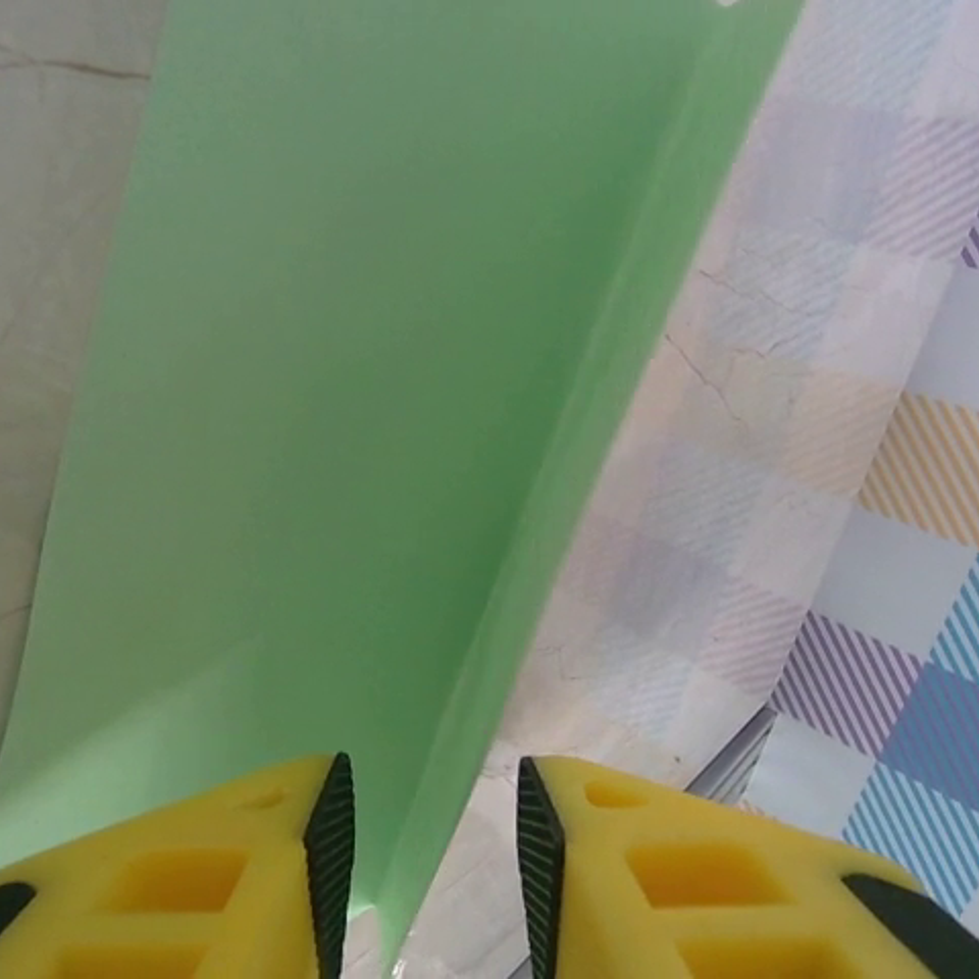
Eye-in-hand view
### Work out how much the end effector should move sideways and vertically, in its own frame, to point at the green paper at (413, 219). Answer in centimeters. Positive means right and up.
[-0.3, 5.8]

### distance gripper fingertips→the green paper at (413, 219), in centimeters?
7.4

